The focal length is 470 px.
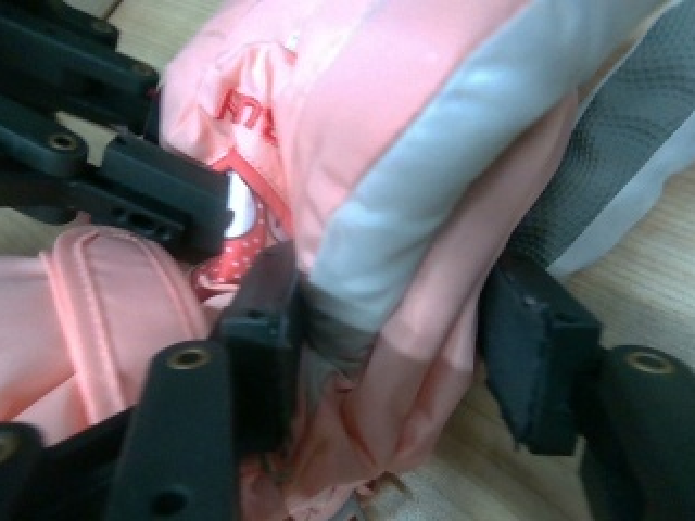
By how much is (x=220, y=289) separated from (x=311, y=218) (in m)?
0.033

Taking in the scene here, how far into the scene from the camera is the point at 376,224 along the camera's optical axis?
69 mm

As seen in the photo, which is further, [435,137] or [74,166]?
[74,166]

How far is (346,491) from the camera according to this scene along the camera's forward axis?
0.094 meters

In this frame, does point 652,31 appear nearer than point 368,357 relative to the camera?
No

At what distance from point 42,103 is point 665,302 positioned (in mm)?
173

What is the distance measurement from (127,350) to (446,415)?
0.059 meters

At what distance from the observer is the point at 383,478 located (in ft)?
0.392

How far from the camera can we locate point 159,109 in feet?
0.410

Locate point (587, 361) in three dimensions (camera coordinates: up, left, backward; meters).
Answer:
(-0.015, -0.035, -0.069)

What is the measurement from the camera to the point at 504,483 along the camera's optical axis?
11.0 cm

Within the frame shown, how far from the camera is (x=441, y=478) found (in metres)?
0.115

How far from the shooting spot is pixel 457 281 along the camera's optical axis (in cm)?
7.7

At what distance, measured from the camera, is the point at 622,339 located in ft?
0.365

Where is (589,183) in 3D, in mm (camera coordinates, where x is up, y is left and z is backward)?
(17, -54, -105)

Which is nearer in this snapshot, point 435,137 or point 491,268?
point 435,137

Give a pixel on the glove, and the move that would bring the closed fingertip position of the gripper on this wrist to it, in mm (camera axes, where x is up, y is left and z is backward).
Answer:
(667, 120), offset (36, -60, 13)

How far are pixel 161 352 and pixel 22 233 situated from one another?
0.187 metres
